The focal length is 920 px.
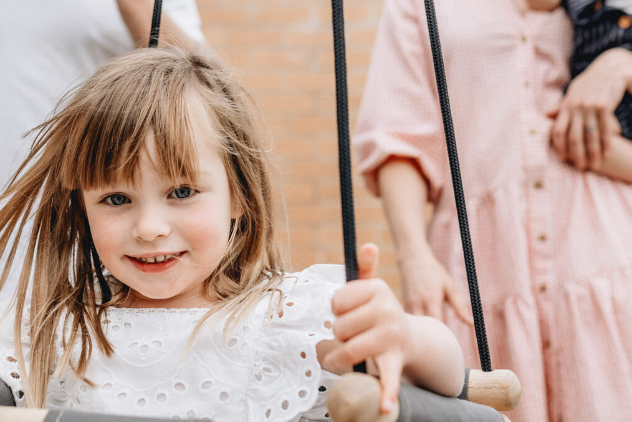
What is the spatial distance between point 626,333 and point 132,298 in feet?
2.68

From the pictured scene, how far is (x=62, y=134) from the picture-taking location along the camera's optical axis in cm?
129

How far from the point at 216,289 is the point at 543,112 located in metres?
0.71

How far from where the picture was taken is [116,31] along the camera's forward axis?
193 cm

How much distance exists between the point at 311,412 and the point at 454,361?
0.92ft

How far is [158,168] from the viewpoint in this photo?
47.4 inches

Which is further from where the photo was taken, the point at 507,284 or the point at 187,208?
the point at 507,284

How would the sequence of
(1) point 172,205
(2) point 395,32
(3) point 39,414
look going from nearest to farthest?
(3) point 39,414 → (1) point 172,205 → (2) point 395,32

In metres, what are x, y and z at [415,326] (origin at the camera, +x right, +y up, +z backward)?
(0.10, -0.11, -0.91)

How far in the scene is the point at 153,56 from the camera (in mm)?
1359

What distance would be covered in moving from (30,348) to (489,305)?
80 cm

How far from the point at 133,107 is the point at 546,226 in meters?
0.79

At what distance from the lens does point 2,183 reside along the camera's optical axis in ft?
5.90

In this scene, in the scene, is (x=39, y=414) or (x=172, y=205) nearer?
(x=39, y=414)

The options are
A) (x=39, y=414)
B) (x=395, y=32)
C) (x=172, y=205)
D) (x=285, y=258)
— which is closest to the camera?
(x=39, y=414)

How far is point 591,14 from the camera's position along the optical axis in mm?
1707

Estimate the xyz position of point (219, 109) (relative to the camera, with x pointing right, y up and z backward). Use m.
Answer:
(-0.14, 0.15, -1.34)

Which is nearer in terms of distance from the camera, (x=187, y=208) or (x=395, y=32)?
(x=187, y=208)

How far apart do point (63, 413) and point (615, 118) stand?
3.77 ft

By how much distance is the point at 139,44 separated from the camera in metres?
1.88

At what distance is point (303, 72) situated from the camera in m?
4.26

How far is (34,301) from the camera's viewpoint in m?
1.33

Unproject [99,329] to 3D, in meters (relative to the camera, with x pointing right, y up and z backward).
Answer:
(-0.30, -0.16, -1.28)
